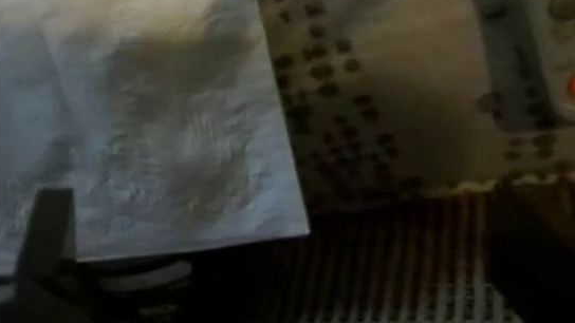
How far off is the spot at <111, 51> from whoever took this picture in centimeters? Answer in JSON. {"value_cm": 21.1}
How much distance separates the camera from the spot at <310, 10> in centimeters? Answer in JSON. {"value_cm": 21.2}
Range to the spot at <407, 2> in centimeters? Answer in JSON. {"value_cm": 20.8}
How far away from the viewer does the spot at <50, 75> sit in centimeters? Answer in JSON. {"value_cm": 21.6}
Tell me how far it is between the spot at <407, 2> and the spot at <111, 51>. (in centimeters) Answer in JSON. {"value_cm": 8.0}
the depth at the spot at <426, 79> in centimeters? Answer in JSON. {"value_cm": 22.2}
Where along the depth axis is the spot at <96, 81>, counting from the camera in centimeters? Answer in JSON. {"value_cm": 21.5}
